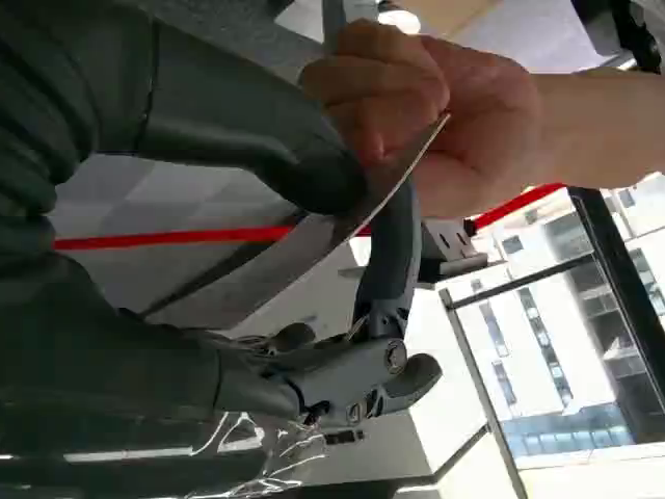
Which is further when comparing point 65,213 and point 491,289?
point 491,289

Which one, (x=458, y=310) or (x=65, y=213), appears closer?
(x=65, y=213)

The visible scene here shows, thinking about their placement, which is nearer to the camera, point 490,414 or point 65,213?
point 65,213

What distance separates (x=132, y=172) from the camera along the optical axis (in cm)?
245.4

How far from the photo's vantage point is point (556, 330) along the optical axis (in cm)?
351.4

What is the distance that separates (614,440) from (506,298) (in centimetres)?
131.9

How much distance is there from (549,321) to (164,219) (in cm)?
305.1

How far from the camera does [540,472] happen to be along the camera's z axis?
355.6cm

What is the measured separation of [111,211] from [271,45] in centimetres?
165.6

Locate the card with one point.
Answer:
(296, 251)

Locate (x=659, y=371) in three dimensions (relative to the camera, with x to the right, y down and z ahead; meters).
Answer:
(2.179, 0.816, 2.818)

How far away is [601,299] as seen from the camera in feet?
10.792

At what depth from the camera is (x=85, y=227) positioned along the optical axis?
114.81 inches

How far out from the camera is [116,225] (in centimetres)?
302.5

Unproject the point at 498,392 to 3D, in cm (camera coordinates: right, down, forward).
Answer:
(145.1, 125.1, 381.5)

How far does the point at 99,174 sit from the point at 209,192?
716mm

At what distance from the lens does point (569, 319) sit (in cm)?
344.4

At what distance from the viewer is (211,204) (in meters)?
3.164
